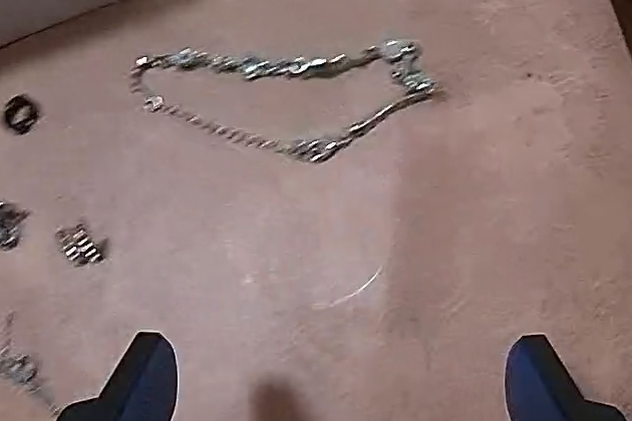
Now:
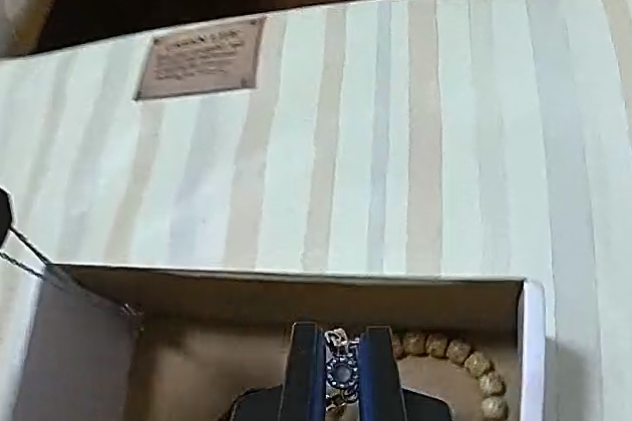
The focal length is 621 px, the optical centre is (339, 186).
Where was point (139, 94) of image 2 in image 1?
out of view
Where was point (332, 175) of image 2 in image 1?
out of view
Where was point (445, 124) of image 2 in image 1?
out of view
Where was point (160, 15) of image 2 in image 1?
out of view
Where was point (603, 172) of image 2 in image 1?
out of view
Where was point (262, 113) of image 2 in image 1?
out of view
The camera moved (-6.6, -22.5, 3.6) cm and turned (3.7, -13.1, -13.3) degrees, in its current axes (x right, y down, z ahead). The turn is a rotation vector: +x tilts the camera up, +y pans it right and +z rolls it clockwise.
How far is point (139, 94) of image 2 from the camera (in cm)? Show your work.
Match in image 1: out of view, so can't triangulate
Depth by eye ≈ 33.5 cm
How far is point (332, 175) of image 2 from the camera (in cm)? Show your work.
Match in image 1: out of view, so can't triangulate
Depth by eye ≈ 27.9 cm
